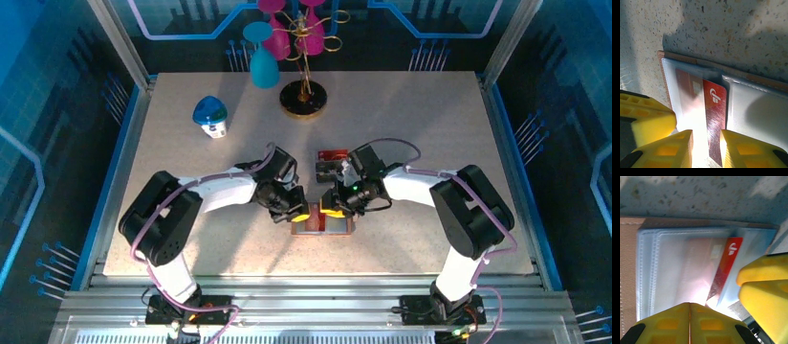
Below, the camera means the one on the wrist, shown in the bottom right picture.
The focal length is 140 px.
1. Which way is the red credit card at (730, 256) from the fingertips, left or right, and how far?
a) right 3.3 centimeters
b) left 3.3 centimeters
a)
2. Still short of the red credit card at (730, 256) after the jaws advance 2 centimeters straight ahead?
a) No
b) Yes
b)
